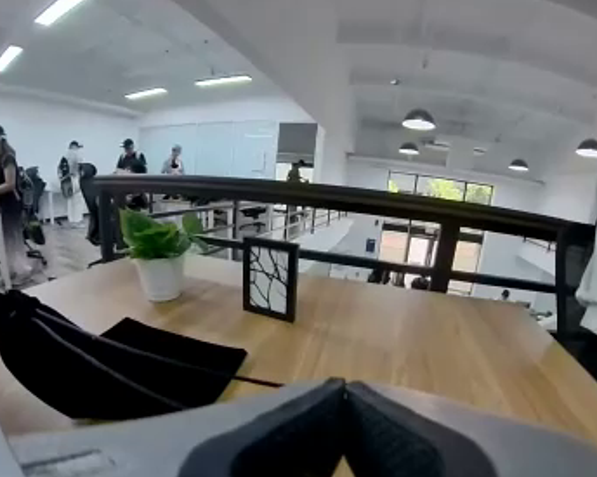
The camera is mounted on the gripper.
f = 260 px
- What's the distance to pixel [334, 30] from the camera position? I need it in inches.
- approximately 131.0 inches
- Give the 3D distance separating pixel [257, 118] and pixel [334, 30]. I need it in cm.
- approximately 225.5 centimetres
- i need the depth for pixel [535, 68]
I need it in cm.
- approximately 260.0 centimetres
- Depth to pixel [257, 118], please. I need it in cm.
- approximately 503.4 centimetres
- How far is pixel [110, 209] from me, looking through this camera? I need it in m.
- approximately 1.205 metres
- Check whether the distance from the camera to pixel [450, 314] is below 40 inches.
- yes
